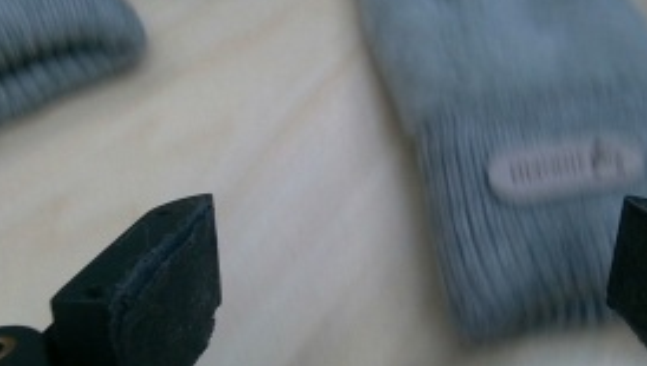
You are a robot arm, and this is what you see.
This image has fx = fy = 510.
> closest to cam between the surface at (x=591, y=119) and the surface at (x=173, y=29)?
surface at (x=591, y=119)
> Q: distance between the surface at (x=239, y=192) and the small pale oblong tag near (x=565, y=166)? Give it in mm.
98
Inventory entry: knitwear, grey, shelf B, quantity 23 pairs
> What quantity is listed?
The listed quantity is 23 pairs.
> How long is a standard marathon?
About 42.2 kilometres.
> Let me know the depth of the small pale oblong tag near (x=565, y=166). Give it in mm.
141
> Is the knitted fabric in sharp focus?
No, the knitted fabric looks blurry.
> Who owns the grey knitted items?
Can't tell from the photo.
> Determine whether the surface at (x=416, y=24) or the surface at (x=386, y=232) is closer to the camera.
surface at (x=386, y=232)
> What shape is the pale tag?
It is a long oval with rounded ends.
